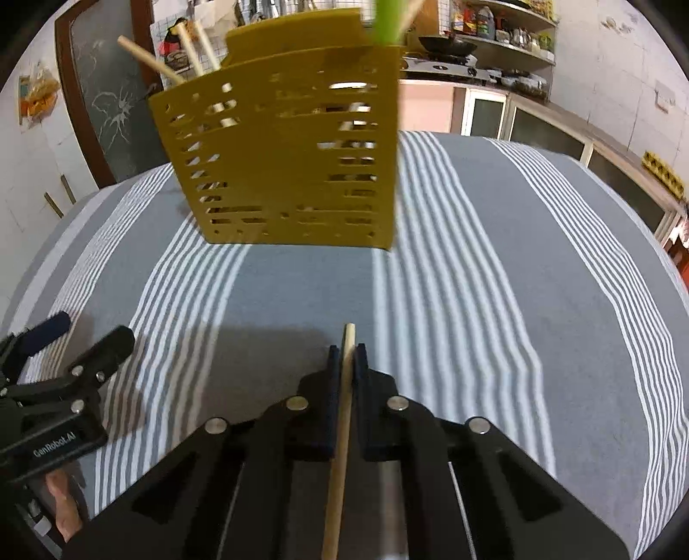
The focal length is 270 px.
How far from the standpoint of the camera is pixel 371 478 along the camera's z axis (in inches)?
3.51

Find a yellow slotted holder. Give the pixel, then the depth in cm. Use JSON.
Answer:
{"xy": [280, 163], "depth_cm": 13.7}

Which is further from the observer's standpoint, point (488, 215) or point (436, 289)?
point (488, 215)

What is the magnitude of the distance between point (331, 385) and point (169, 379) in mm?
104

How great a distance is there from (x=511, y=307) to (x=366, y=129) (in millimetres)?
129

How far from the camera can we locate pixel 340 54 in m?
0.087

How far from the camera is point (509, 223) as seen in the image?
0.184 metres

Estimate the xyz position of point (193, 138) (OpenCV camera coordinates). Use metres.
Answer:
(-0.092, -0.087, 0.125)

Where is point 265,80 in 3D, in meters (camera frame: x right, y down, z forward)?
(-0.039, -0.099, 0.098)

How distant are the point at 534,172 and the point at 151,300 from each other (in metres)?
0.408

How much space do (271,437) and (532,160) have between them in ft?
1.282

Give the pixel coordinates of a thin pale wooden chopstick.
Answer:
(340, 439)

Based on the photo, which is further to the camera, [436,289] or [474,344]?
[436,289]

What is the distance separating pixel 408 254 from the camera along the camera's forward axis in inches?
6.69

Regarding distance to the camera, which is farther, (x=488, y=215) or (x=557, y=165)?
(x=557, y=165)

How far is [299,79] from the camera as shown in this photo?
9.8 cm

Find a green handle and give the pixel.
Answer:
(388,23)

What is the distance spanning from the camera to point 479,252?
0.544ft

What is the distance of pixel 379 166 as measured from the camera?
0.133 metres

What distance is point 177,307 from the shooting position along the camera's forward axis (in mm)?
153
